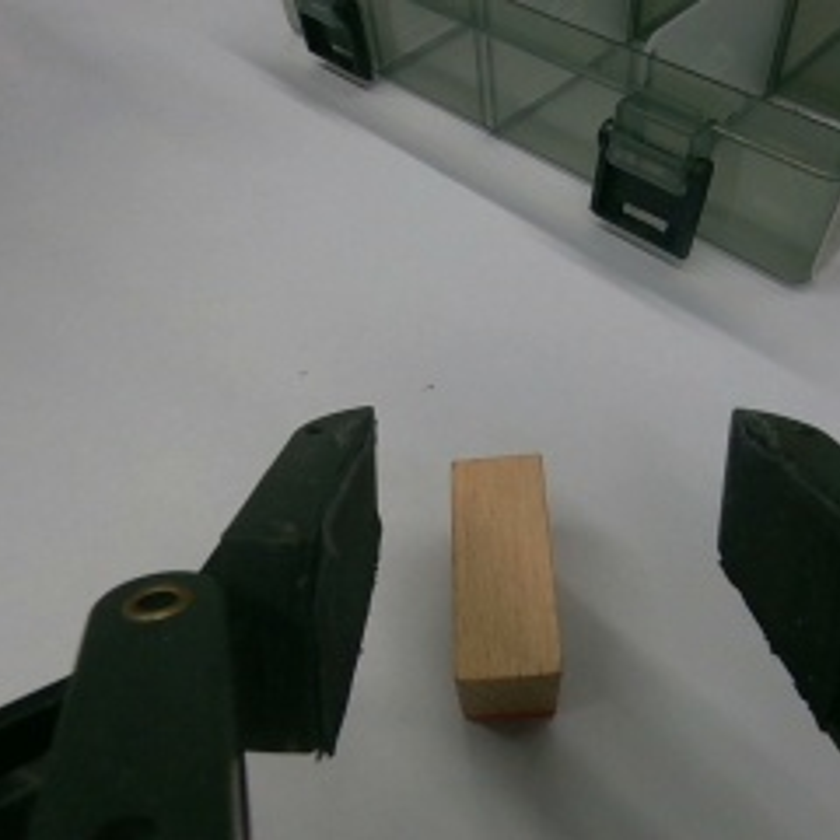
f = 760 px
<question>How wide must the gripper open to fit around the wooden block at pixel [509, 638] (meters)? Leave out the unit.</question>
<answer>0.014</answer>
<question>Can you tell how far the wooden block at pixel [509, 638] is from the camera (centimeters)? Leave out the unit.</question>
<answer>10.5</answer>
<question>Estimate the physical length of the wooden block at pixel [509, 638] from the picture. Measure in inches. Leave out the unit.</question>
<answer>1.5</answer>
